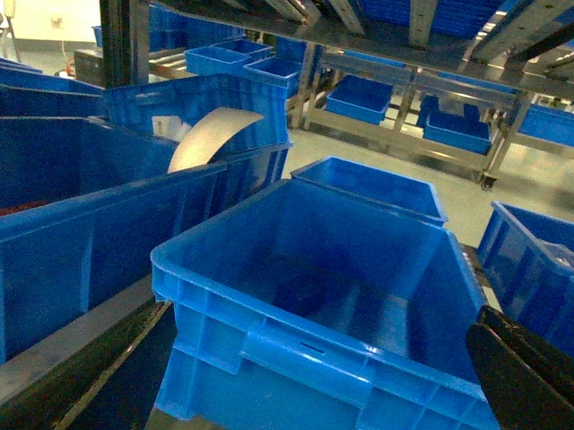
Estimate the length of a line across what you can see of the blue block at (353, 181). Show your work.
Real size ≈ 32.1 cm
Opposite edges: (302, 167), (442, 206)
Size in the image = √((442 − 302)² + (206 − 167)²) = 145 px
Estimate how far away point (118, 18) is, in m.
0.912
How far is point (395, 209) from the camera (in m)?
0.669
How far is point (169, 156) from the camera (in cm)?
71.4
